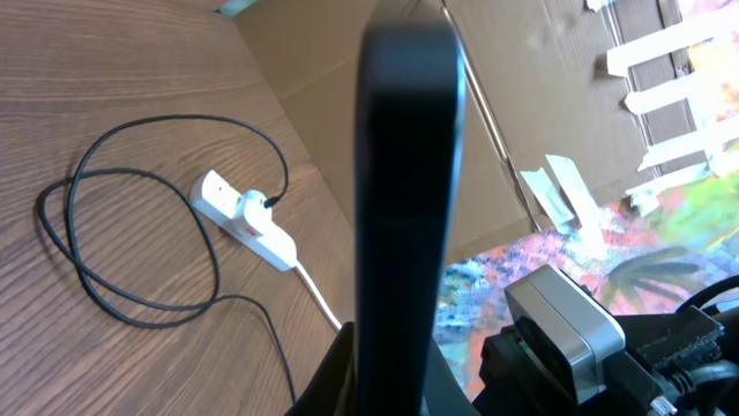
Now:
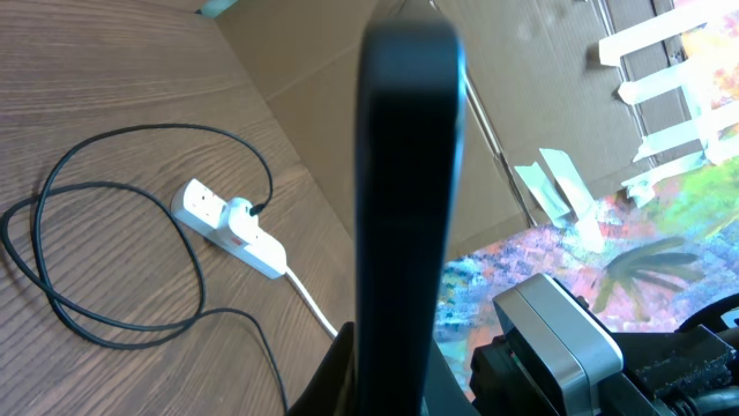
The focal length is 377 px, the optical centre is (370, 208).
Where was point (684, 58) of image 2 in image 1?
[690, 70]
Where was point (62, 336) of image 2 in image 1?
[91, 311]
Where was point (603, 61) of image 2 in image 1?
[611, 71]
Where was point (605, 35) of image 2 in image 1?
[613, 45]
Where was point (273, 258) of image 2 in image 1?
[283, 251]
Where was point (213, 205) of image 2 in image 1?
[229, 196]
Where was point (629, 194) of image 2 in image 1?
[633, 203]
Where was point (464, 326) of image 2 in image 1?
[466, 328]
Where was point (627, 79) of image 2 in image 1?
[634, 89]
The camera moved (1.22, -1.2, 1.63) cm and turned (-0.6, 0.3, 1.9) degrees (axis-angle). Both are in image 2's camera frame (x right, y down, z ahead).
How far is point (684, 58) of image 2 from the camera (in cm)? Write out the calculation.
Match in image 1: (690, 70)
Lens distortion: small
Corrected for the turn = (690, 70) rotated by (0.6, -0.3, -1.9) degrees = (683, 56)
Disparity in y = 56 - 58 = -2 px, too small to triangulate
Depth: about 82.3 cm
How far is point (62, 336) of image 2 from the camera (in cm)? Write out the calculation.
Match in image 1: (91, 311)
Lens distortion: small
Corrected for the turn = (91, 311) rotated by (0.6, -0.3, -1.9) degrees = (92, 316)
Disparity in x = 92 - 62 = 30 px
Pixels from centre = 92 - 370 = -278 px
Depth = (focal length * move right - pixels from centre * move ahead) / disparity = (377 * 1.22 - (-278) * 1.63) / 30 = (459.94 - (-453.14)) / 30 = 913.08 / 30 = 30.4 cm
